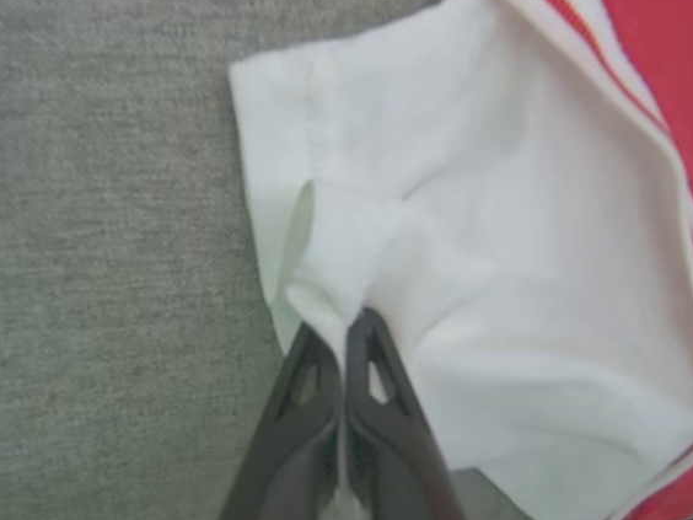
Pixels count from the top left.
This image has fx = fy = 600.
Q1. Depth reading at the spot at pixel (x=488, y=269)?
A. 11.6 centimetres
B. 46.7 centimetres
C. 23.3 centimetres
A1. A. 11.6 centimetres

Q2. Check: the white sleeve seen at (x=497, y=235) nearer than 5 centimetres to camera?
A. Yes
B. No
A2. B. No

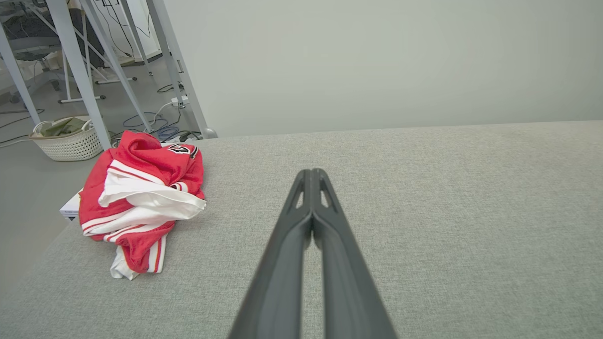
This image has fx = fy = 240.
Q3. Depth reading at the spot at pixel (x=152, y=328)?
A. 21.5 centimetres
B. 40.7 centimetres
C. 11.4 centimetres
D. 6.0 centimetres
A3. A. 21.5 centimetres

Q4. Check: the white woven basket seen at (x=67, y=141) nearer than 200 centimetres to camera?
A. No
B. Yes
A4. B. Yes

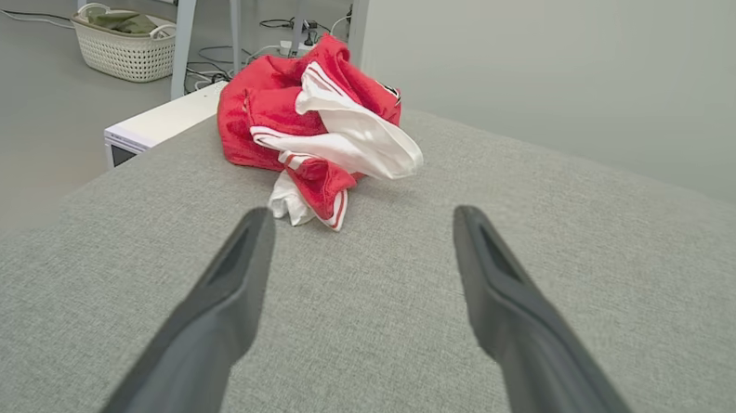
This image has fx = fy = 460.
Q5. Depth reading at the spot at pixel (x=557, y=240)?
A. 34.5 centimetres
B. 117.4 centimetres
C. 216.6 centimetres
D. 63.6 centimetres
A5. A. 34.5 centimetres

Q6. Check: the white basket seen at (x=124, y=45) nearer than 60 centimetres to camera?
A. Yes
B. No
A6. B. No

